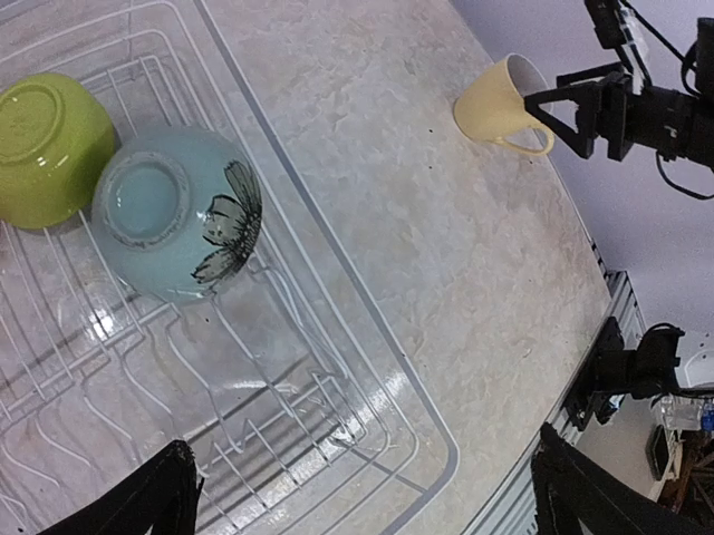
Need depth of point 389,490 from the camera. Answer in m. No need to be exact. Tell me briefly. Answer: In camera coordinates, point 389,490 has a depth of 0.33 m.
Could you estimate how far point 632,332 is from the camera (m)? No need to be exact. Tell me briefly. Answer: The scene depth at point 632,332 is 0.61 m.
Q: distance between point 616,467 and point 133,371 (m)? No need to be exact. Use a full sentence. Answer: The actual distance between point 616,467 and point 133,371 is close to 0.75 m.
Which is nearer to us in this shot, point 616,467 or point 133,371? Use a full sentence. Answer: When point 616,467 and point 133,371 are compared by distance to the camera, the closer is point 133,371.
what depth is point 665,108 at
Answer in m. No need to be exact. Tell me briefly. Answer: Along the camera's viewing axis, point 665,108 is 0.23 m out.
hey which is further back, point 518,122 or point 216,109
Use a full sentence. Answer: Of point 518,122 and point 216,109, the one farther from the camera is point 518,122.
